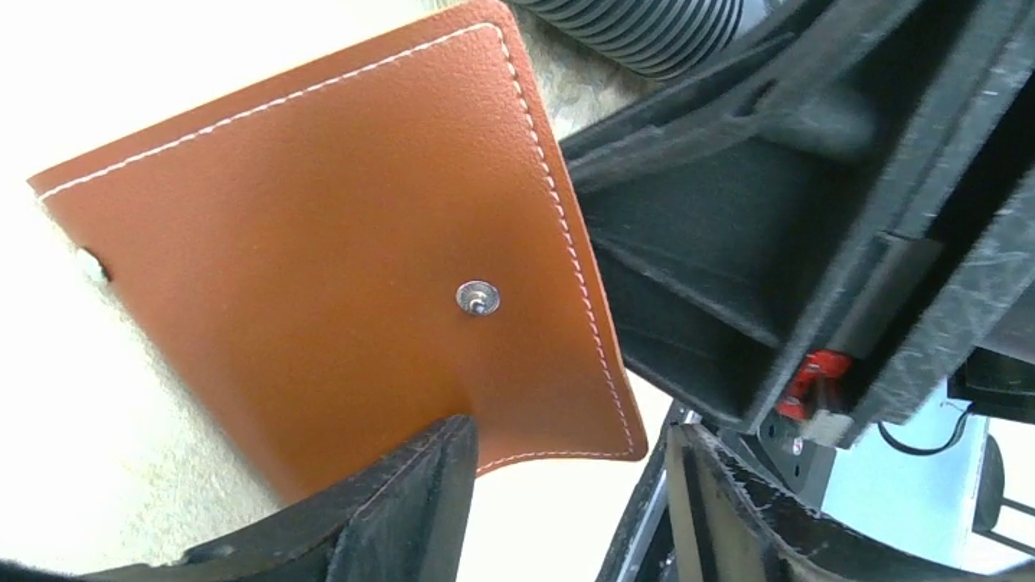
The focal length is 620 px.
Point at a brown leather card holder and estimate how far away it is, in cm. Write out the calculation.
Location: (289, 219)
Opposite edges: (178, 375), (582, 219)
Apparent size = sqrt((582 - 178)**2 + (375 - 219)**2) = 433 px
Physical size ~ 8.2 cm
Depth = focal length * physical size / apparent size = 620 * 8.2 / 433 = 11.7 cm
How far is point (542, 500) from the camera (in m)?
0.20
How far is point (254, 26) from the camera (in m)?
0.13
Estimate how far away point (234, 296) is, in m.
0.11
